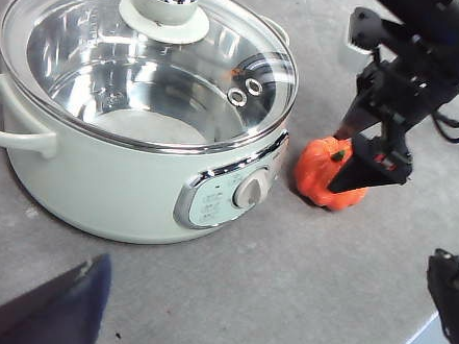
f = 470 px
Approach-axis distance from fingertips to the pot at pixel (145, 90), please.
=> about 378 mm
Is the fingertip distance to the lid shorter than 910 mm? Return a boolean.
=> true
In this wrist-cam shot, is the orange pumpkin right of the fingers? Return a boolean.
=> true
